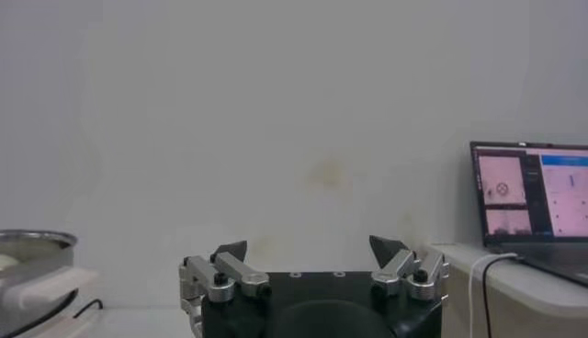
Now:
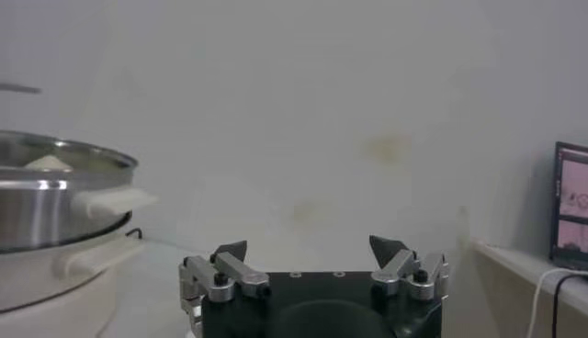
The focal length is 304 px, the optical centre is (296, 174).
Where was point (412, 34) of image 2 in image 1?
[328, 69]
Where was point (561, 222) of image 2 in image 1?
[488, 212]
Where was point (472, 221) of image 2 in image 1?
[416, 225]
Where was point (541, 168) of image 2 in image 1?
[464, 166]
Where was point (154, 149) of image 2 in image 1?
[103, 215]
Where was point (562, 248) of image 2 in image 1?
[493, 234]
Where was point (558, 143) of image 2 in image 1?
[471, 143]
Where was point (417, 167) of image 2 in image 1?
[357, 186]
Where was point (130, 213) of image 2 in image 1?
[75, 291]
